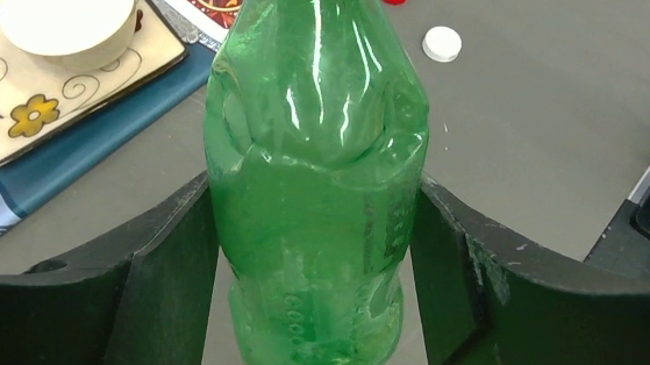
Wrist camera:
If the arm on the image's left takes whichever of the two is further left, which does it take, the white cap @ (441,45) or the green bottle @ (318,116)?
the green bottle
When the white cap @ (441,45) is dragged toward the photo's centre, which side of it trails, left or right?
right
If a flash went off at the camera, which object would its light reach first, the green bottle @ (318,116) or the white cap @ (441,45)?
the green bottle
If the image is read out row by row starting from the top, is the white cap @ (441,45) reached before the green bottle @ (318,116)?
yes
